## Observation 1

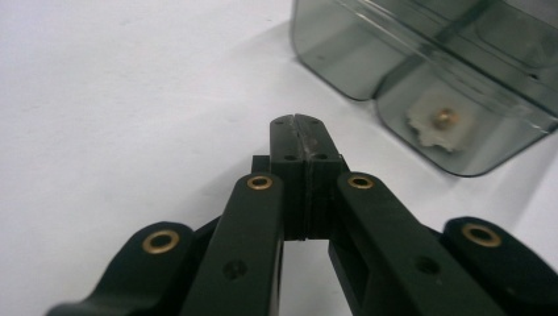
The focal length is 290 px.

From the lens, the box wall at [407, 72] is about 17.3 centimetres away.
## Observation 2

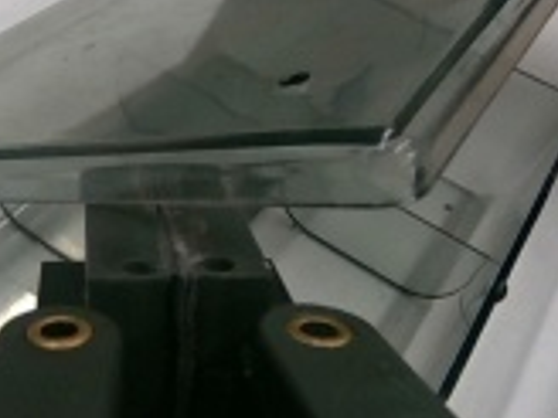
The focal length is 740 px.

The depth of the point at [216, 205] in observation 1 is 11.8 centimetres.
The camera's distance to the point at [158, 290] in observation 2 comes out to 8.4 centimetres.
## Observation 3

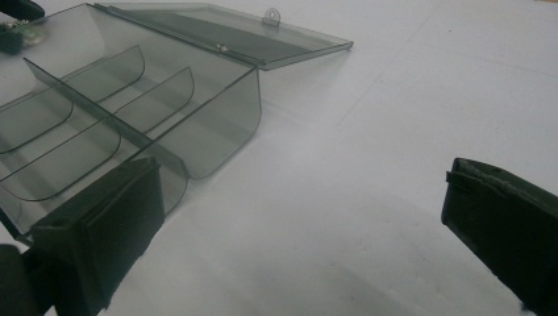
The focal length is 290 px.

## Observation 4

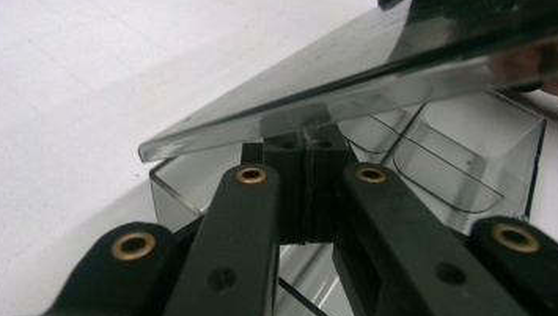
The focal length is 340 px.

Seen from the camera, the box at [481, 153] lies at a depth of 23.3 centimetres.
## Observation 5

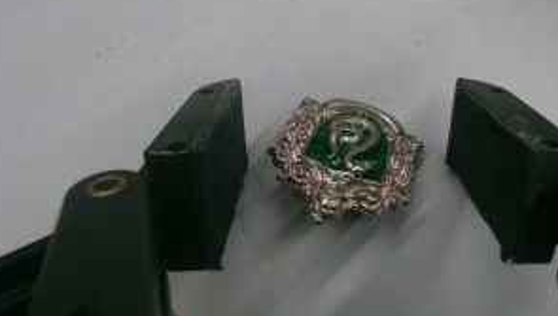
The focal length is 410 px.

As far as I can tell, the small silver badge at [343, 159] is 9.2 centimetres from the camera.
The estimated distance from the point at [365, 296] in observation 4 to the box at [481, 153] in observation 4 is 20.3 centimetres.
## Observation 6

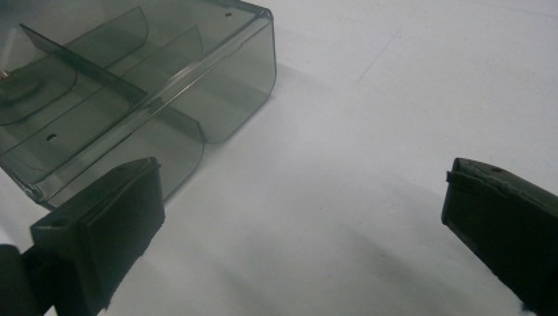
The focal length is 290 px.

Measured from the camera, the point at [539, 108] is 15.4 centimetres away.
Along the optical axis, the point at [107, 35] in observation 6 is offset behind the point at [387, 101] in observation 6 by 6.4 centimetres.
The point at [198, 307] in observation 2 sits 8.5 centimetres from the camera.
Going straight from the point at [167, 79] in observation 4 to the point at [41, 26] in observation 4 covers 9.8 centimetres.
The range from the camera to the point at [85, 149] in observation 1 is 12.5 centimetres.
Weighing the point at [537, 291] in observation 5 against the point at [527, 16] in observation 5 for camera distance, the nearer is the point at [537, 291] in observation 5.
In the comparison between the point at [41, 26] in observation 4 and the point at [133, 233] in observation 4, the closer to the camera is the point at [133, 233] in observation 4.
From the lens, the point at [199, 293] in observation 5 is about 9.6 centimetres away.
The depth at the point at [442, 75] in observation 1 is 17.6 centimetres.
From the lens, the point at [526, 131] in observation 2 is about 25.6 centimetres away.
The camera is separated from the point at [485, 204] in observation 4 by 20.3 centimetres.
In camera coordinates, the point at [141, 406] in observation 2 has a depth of 8.5 centimetres.
